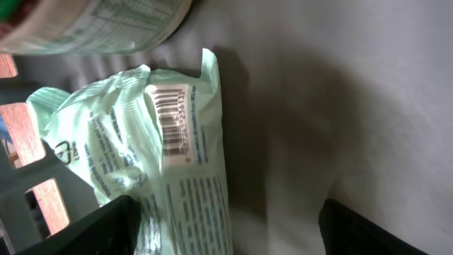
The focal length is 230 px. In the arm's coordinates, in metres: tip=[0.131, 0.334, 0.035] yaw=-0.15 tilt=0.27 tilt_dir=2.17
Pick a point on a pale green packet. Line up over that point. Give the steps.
Pale green packet: at (131, 131)
Going straight down, the gripper lands at: (225, 209)
Offset right in the picture ≈ -0.035 m
Offset up in the picture ≈ 0.033 m
Picture right, in the arm's axes = (cos(yaw), sin(yaw)) = (cos(-0.15), sin(-0.15)) = (0.989, -0.149)
Picture up, in the arm's axes = (-sin(yaw), cos(yaw)) = (0.149, 0.989)
Move = offset right × picture right + offset up × picture up = -0.035 × (0.989, -0.149) + 0.033 × (0.149, 0.989) = (-0.030, 0.038) m
Goal = tip + move = (0.131, 0.334) + (-0.030, 0.038) = (0.101, 0.372) m
Distance to move = √((-0.030)² + 0.038²) = 0.048 m
Lined up to begin with (within 0.02 m)? 0.048 ≥ 0.02, so no
